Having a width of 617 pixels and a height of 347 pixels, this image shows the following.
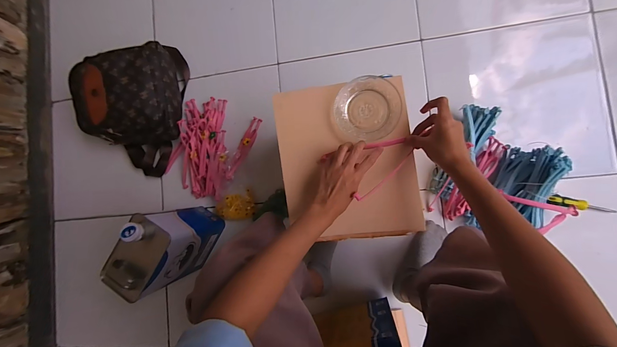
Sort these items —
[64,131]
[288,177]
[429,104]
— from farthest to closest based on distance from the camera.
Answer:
1. [64,131]
2. [288,177]
3. [429,104]

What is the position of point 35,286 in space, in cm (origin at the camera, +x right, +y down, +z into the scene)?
(-78.8, 32.6, 77.5)

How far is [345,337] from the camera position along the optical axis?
1.800 ft

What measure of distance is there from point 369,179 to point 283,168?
0.525ft

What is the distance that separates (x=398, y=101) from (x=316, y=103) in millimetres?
144

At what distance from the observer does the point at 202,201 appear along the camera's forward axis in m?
0.796

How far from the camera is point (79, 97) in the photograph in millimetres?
705

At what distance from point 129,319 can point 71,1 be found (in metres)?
1.083

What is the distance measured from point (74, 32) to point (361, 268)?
117.9 cm

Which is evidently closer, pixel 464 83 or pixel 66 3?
pixel 66 3

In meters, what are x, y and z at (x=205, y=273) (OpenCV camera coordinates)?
(-0.141, 0.137, 0.368)

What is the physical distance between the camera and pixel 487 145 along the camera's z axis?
64.7 centimetres

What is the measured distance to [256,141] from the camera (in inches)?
29.57

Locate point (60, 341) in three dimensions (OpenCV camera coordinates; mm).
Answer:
(-743, 503, 805)

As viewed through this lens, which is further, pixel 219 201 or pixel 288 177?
pixel 219 201

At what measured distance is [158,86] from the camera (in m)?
0.701

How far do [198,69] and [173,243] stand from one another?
52.6 cm

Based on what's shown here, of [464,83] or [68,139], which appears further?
[464,83]

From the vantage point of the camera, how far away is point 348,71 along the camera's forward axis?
0.784 meters

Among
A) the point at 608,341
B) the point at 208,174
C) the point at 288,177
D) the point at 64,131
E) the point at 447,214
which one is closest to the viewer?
the point at 608,341

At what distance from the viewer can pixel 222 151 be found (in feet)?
2.455

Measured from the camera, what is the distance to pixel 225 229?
2.530 ft

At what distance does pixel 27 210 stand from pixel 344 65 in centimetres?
101.7
